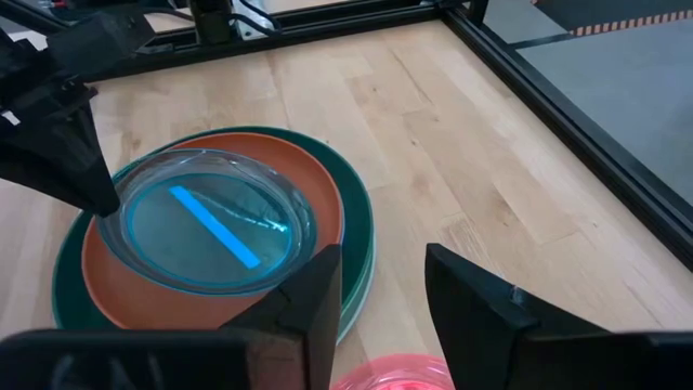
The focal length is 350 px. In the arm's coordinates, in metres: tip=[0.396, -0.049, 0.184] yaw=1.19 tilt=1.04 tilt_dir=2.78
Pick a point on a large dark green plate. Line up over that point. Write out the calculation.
Large dark green plate: pixel (78, 314)
Where the gripper would land: (369, 386)
Error right in the image ~ -0.204 m
Error up in the image ~ 0.034 m
Image right, in the arm's axes = (cos(yaw), sin(yaw)) = (cos(1.19), sin(1.19)) = (0.372, 0.928)
Image up, in the arm's axes = (-sin(yaw), cos(yaw)) = (-0.928, 0.372)
Move = error right * image right + error up * image up = -0.204 * (0.372, 0.928) + 0.034 * (-0.928, 0.372) = (-0.107, -0.177) m
Target = tip + move = (0.396, -0.049) + (-0.107, -0.177) = (0.289, -0.226) m
Distance to move = sqrt((-0.107)**2 + (-0.177)**2) = 0.207 m
Lined up to begin with (within 0.02 m)? 0.207 >= 0.02, so no
